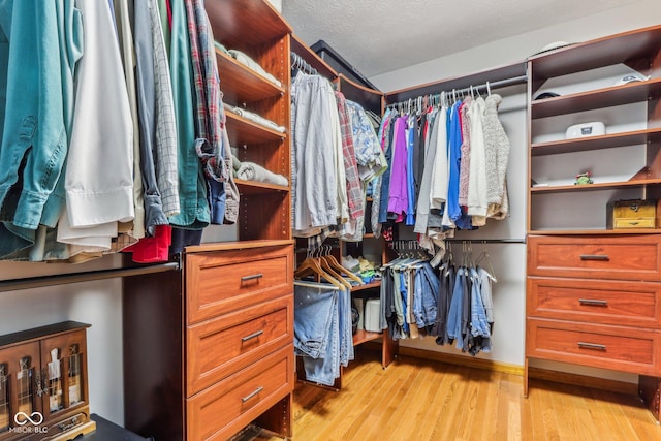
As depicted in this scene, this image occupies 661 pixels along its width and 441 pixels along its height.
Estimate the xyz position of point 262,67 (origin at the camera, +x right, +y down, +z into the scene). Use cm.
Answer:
(-33, -75, 151)

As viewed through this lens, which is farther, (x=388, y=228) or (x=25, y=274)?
(x=388, y=228)

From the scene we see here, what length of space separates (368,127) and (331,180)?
577 millimetres

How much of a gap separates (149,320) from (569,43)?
263cm

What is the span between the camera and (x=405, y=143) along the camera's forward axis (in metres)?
2.04

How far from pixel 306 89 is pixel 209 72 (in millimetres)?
752

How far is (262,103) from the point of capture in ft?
5.01

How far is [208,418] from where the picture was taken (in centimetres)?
102

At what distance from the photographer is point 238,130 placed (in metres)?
1.35

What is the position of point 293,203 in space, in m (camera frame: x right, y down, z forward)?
(-0.18, -0.08, 1.52)

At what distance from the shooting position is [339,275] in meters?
1.80

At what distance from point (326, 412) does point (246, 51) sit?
196 centimetres

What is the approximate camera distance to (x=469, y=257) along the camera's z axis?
2.24 meters

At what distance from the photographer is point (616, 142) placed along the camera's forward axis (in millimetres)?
1789

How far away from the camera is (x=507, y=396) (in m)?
1.84

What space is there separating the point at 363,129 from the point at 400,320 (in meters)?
1.27

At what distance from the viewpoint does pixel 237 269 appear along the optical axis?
112cm

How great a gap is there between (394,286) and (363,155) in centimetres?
92

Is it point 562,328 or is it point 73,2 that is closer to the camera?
point 73,2

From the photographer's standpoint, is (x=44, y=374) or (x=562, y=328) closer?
(x=44, y=374)

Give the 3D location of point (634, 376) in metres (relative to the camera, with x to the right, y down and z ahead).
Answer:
(1.84, 0.94, 1.85)

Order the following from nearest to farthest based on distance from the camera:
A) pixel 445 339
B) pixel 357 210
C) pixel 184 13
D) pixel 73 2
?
pixel 73 2, pixel 184 13, pixel 357 210, pixel 445 339

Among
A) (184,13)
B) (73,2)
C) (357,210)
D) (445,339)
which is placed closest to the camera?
(73,2)
